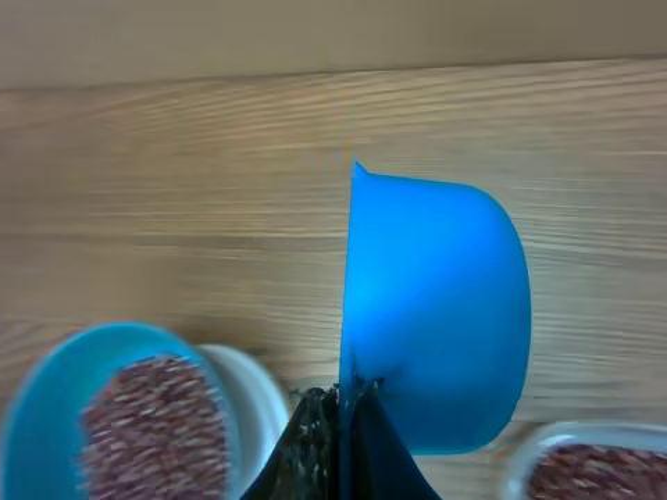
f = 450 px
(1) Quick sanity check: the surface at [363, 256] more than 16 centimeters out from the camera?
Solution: nope
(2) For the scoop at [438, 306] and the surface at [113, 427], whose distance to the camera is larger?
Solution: the surface at [113, 427]
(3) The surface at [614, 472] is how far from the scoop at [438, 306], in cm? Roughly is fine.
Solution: 24 centimeters
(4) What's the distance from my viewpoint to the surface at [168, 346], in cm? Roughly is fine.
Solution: 32 centimeters
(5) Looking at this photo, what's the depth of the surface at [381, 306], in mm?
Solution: 100 millimeters
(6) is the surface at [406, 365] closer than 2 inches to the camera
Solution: nope
